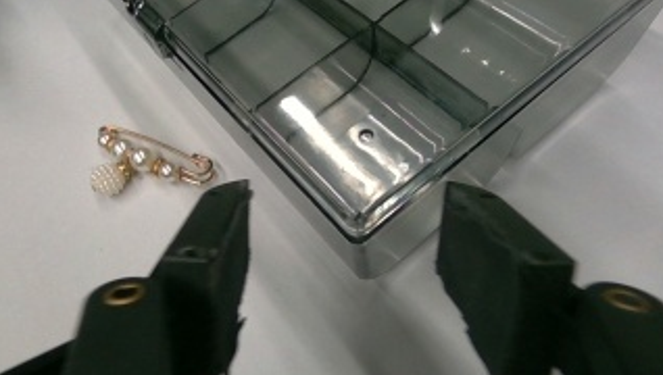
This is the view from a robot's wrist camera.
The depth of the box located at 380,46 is 16.6 cm.
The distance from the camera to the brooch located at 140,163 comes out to 16.4 cm.
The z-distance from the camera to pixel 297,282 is 14.4 cm.
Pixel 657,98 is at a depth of 16.2 cm.
